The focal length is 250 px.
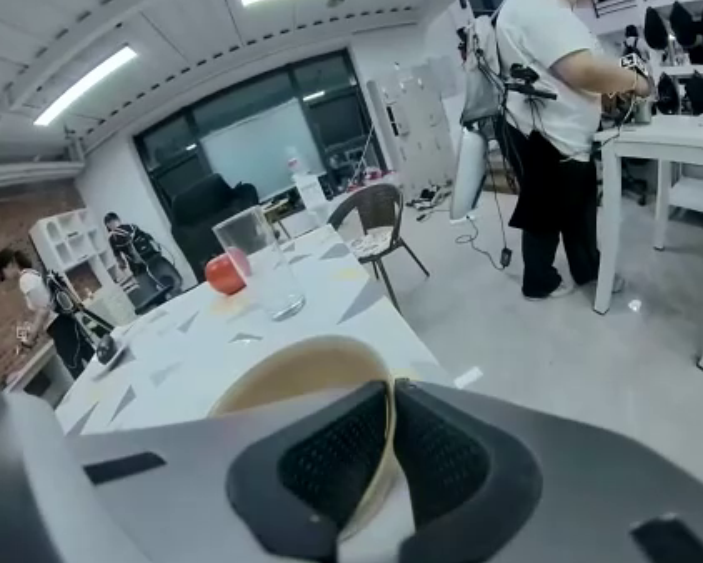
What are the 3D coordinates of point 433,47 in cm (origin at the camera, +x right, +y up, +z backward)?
(119.5, 373.4, -289.3)

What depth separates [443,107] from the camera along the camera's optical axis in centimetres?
294.4

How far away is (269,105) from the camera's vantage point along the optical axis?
3225 mm

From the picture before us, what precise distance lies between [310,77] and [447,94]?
7.012 ft

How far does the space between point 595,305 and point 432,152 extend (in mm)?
3109

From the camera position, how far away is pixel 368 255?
1294mm

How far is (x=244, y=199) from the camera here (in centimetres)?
122.9

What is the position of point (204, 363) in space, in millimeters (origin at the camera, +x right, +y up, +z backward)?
(-183, -103, -292)

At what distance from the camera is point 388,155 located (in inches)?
141.28

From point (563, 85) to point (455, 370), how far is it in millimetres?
1130

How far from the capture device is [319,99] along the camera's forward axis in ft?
10.881

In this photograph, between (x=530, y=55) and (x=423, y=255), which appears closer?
(x=530, y=55)

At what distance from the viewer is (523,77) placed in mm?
500

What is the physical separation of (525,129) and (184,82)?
161.26 inches

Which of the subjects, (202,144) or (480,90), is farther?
(202,144)

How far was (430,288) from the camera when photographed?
1536 mm

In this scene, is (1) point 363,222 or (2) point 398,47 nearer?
(1) point 363,222
